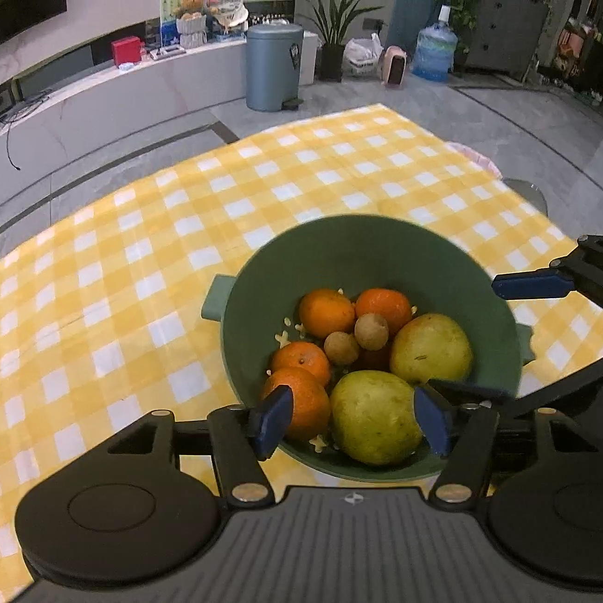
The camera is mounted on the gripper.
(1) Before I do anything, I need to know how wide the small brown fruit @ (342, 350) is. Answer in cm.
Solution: around 2.4cm
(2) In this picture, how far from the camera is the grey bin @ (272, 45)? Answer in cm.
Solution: around 108.8cm
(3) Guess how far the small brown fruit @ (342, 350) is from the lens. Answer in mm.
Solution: around 249mm
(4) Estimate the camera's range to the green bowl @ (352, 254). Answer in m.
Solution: around 0.281m
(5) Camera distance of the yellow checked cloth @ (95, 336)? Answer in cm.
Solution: around 25.3cm
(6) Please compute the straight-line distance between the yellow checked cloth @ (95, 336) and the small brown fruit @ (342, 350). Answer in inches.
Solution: around 9.0in
